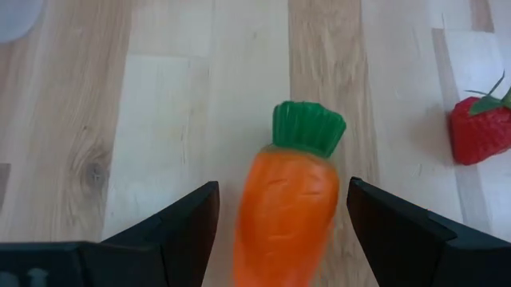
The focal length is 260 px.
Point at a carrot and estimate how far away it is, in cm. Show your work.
Pixel: (286, 211)
Opposite edges: (245, 187), (334, 209)
Size in pixels = sqrt((334 - 245)^2 + (209 - 187)^2) = 92 px
Physical size: about 3.5 cm
Distance = focal length * physical size / size in pixels = 260 * 3.5 / 92 = 9.9 cm
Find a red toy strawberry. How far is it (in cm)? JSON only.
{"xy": [480, 119], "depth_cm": 12.2}
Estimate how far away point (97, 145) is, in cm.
12.5
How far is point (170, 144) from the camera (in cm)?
12.8
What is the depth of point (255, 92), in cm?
13.9
